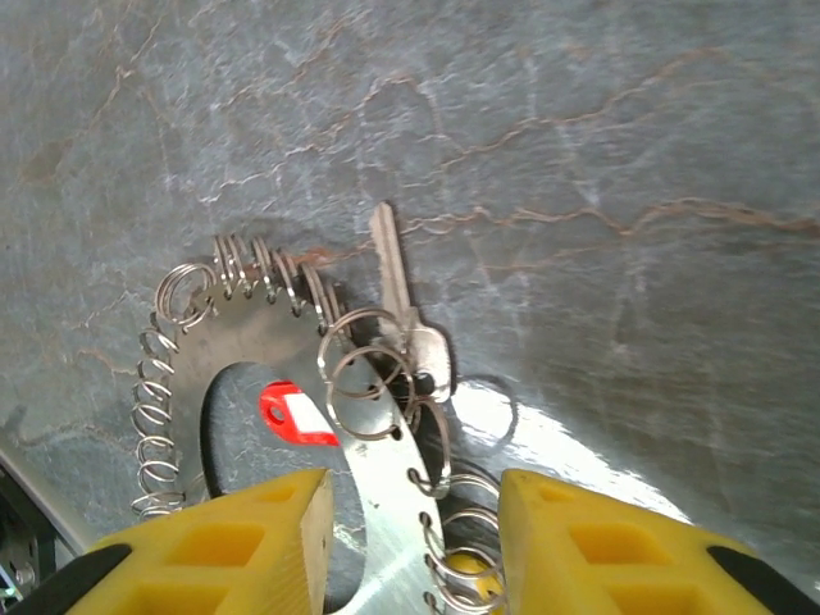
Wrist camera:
(1) Measuring in pixels up from the bottom edge of the photo, is the silver key near [400, 301] at a lesser height than the red-headed key near [292, 413]?
Solution: no
(2) Sorting the red-headed key near [292, 413] and the silver key near [400, 301] by pixel row counted from the top, smallest first, which ends up first in the list: the silver key near [400, 301] or the red-headed key near [292, 413]?
Solution: the silver key
